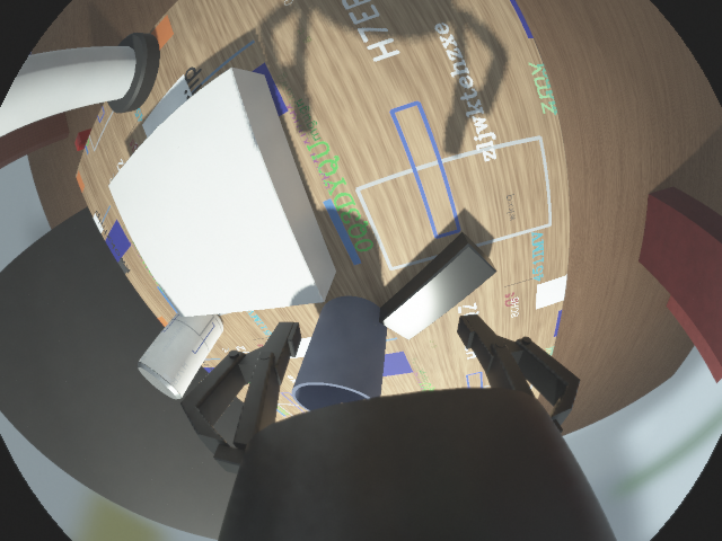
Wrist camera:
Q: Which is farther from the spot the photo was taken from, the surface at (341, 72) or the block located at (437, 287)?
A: the block located at (437, 287)
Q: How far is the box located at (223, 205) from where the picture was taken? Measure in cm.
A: about 14.7 cm
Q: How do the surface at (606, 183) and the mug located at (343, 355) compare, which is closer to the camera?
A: the mug located at (343, 355)
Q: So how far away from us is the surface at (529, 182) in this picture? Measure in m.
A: about 0.148 m
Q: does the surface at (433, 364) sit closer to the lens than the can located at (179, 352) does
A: nope
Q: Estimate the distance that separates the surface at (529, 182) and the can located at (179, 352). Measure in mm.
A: about 371 mm
